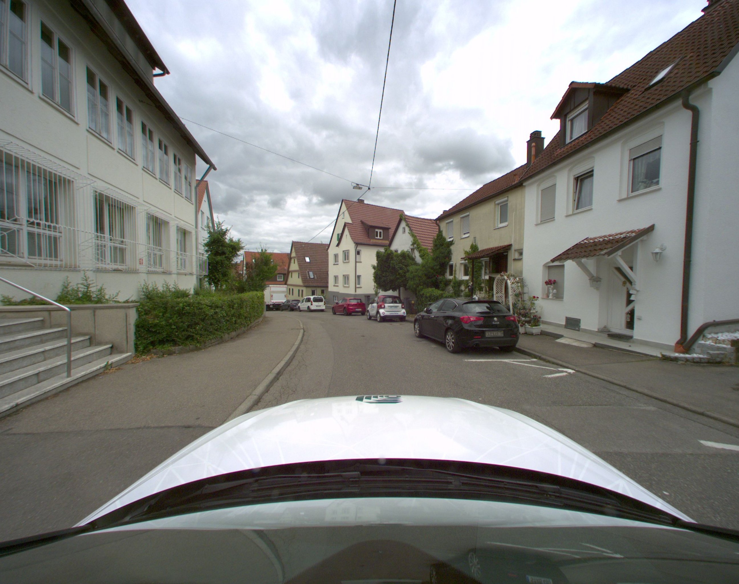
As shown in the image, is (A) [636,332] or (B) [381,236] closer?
(A) [636,332]

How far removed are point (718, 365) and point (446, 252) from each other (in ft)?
42.8

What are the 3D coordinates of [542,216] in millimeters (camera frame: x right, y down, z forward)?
(6626, -2895, 10934)

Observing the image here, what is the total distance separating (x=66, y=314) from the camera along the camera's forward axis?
499 cm

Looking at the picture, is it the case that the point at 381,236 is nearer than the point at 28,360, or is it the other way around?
the point at 28,360

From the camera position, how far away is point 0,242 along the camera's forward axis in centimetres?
489

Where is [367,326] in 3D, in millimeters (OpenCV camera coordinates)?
(-329, 1681, 12863)

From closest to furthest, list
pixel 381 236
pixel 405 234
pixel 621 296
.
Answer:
pixel 621 296
pixel 405 234
pixel 381 236

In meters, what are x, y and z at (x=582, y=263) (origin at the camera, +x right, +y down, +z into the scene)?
(6.24, -0.81, 8.30)

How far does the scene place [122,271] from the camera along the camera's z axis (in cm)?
721

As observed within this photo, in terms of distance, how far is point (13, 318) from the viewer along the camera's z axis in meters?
4.67

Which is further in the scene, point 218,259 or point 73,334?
point 218,259

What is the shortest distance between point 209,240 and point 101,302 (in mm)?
14378

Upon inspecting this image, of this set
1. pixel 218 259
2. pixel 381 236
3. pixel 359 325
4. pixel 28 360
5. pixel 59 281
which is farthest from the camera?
pixel 381 236

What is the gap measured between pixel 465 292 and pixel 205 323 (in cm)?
1124

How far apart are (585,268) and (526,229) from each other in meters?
3.82

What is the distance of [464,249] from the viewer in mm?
16097

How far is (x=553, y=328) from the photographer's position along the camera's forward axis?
31.3ft

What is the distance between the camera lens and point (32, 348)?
4.24 meters

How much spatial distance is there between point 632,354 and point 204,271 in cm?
1576

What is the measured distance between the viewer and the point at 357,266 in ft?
103

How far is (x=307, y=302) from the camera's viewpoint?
30.8m

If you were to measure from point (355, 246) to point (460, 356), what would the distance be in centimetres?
2543
